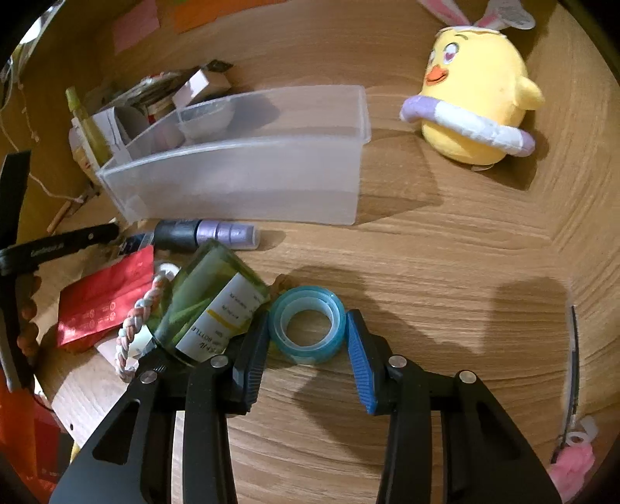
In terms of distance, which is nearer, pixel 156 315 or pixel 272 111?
pixel 156 315

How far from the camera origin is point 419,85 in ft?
0.84

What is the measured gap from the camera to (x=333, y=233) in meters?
0.18

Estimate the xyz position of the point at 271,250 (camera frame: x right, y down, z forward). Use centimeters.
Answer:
(-2.5, -0.5, 17.5)

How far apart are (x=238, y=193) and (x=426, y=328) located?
0.522 ft

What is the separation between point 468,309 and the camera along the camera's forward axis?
4.93 inches

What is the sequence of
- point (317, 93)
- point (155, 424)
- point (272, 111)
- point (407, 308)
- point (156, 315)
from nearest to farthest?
point (155, 424) < point (156, 315) < point (407, 308) < point (317, 93) < point (272, 111)

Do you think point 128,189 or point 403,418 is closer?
point 403,418

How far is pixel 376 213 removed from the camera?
186mm

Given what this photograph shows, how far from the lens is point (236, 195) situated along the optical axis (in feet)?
0.57

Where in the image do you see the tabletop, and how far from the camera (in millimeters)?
[445, 263], 149 millimeters

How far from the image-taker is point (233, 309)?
0.298 ft

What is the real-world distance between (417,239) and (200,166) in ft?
0.55

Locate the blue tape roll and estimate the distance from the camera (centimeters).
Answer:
(307, 324), 13.5 centimeters

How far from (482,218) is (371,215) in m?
0.11

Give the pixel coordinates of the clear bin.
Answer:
[240, 182]

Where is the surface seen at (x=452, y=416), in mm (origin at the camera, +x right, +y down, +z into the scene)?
(47, 51, 53)

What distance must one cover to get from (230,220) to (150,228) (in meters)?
0.10

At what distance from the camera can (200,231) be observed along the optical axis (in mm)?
164

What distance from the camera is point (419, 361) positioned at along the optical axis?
0.11 m
